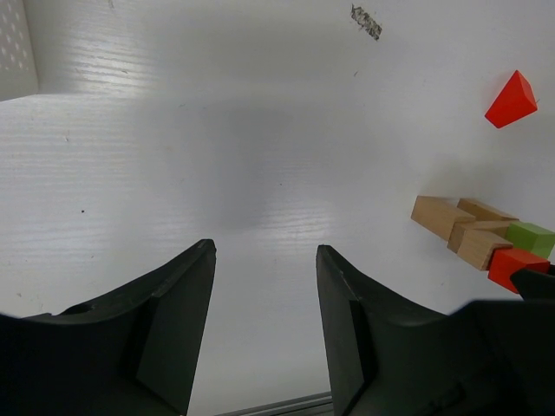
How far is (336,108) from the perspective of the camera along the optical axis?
0.271 m

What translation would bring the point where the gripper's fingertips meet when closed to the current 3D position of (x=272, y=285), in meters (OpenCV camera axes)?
(0.002, 0.053, 0.168)

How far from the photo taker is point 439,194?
13.27 inches

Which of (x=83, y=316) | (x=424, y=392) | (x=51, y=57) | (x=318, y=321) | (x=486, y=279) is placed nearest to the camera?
(x=424, y=392)

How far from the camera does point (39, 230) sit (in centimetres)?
23.8

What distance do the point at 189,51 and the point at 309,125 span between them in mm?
102

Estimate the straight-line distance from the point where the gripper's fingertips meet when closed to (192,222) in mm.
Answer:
136

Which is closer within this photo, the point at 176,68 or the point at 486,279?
the point at 176,68

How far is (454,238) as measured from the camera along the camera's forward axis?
28.7cm

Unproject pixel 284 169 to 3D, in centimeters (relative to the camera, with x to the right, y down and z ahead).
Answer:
(0.6, -3.4, 27.7)

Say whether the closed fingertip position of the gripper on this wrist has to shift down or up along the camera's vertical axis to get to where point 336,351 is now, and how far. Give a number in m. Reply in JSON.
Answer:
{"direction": "down", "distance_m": 0.023}

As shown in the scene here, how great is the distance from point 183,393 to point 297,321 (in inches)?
9.79

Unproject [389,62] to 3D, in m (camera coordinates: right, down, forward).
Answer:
(0.089, -0.118, 0.269)

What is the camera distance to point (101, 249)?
25.6cm

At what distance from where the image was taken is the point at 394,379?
0.187 feet

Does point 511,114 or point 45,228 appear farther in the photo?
point 511,114

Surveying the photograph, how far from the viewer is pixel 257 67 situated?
0.791 ft

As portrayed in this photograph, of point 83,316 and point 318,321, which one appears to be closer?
point 83,316

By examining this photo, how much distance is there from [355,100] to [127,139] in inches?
6.86

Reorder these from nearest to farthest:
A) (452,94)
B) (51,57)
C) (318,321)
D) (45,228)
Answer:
(51,57) → (45,228) → (452,94) → (318,321)

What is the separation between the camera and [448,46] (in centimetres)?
27.9

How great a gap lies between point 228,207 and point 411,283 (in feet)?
0.743

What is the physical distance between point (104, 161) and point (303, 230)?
0.548 ft

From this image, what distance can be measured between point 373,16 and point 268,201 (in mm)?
162

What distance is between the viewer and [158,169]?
247mm

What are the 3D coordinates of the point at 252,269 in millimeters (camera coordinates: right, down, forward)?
(-22, 52, 304)

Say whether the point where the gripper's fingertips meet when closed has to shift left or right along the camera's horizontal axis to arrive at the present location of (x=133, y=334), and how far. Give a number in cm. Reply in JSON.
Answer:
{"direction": "left", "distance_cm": 2.4}
